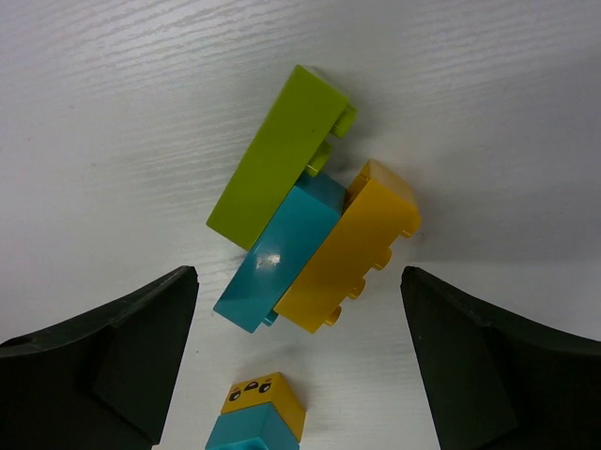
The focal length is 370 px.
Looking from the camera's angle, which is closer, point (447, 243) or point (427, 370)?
point (427, 370)

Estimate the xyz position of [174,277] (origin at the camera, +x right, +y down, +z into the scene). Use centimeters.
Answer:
(-4.4, 1.9, 13.2)

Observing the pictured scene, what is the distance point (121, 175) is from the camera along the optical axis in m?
0.166

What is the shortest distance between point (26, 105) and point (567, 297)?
24.5 cm

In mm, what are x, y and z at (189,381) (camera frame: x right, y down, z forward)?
(-61, 90, 209)

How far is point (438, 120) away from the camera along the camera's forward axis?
5.30 inches

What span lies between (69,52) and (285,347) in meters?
0.163

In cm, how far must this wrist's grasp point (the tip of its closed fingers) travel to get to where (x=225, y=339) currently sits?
7.0

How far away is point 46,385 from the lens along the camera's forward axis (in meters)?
0.064

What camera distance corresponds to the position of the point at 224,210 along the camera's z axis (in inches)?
5.13

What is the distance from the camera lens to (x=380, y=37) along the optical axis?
128mm

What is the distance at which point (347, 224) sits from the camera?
4.90 inches

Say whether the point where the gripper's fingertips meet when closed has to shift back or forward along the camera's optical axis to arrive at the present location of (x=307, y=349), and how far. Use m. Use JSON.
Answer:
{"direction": "forward", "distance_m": 0.036}

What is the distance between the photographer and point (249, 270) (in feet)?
0.450

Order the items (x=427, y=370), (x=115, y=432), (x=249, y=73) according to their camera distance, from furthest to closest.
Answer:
(x=249, y=73)
(x=427, y=370)
(x=115, y=432)

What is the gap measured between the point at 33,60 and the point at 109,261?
95 mm

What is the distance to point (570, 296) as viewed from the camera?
0.150 m

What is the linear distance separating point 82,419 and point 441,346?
92 millimetres

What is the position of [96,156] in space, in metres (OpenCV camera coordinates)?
(-0.090, -0.030, 0.165)

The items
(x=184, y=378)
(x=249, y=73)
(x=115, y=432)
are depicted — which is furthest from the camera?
(x=184, y=378)

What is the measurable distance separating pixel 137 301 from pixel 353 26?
114mm

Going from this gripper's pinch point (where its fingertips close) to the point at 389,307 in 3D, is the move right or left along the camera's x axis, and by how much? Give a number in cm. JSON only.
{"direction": "right", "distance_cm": 4.2}

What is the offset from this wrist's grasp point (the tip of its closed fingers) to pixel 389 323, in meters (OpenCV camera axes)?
(0.042, 0.026, 0.022)

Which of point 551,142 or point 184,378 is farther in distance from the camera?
point 184,378

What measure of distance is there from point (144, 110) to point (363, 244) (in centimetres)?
10.5

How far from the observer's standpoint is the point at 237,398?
0.191m
